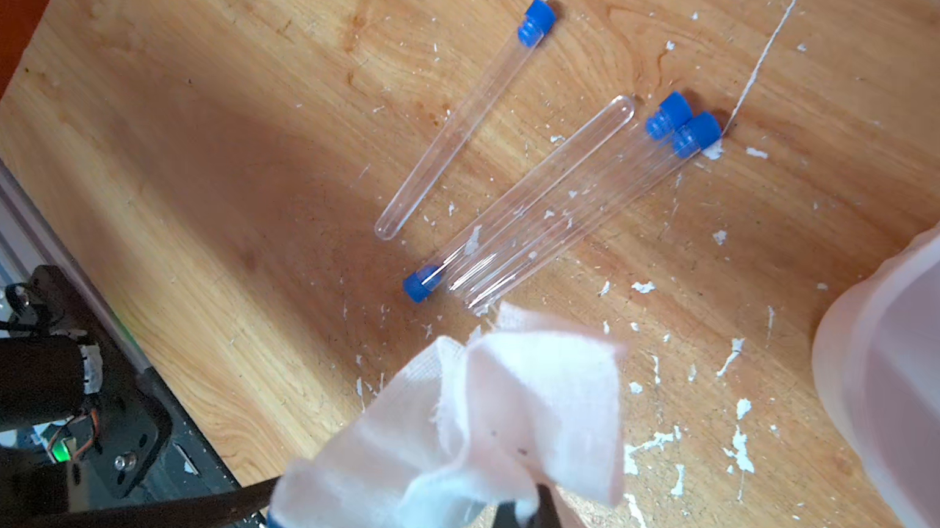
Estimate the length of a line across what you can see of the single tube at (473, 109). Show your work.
True size ~ 16.3 cm
Endpoints: (380, 238), (550, 5)
Size in the image = sqrt((550 - 380)**2 + (238 - 5)**2) = 288 px
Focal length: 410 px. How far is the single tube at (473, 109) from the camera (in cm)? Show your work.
Depth = focal length * true size / size in the image = 410 * 16.3 / 288 = 23.2 cm
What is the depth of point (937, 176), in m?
0.19
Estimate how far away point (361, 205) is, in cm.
27.5
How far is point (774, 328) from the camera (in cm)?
20.2
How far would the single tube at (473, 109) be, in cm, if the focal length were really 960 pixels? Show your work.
Depth = focal length * true size / size in the image = 960 * 16.3 / 288 = 54.3 cm
